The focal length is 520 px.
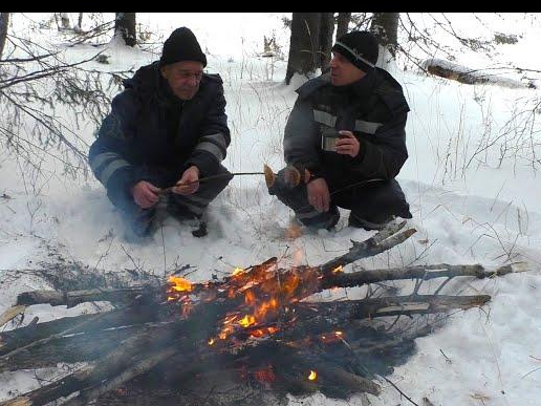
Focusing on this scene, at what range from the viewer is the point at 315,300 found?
340 cm

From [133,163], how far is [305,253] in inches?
63.5

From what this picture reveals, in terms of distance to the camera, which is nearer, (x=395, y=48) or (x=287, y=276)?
(x=287, y=276)

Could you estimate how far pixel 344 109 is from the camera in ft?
13.9

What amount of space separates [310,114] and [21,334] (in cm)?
274

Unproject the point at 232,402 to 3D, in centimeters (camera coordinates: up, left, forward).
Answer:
(-95, 18, 247)

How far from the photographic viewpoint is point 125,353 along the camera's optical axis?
2515 mm

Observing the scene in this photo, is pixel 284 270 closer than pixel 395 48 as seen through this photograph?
Yes

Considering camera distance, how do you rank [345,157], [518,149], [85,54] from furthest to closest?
1. [85,54]
2. [518,149]
3. [345,157]

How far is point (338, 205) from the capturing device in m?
4.50

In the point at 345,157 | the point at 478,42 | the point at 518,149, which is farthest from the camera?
the point at 478,42

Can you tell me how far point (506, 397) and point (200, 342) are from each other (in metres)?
1.55

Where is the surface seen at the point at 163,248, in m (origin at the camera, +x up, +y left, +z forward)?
(-0.35, 0.85, 4.09)

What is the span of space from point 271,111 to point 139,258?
3792mm

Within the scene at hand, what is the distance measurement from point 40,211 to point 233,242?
5.38 feet

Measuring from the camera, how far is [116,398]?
245cm

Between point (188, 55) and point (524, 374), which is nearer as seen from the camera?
point (524, 374)

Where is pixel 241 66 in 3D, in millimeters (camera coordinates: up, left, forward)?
(2789, 595, 10839)

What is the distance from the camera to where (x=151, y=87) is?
4150mm

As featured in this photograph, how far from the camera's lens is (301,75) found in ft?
27.9

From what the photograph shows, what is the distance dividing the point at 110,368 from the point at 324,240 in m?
2.23

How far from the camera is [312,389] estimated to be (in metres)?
2.57

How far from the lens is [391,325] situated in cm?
308
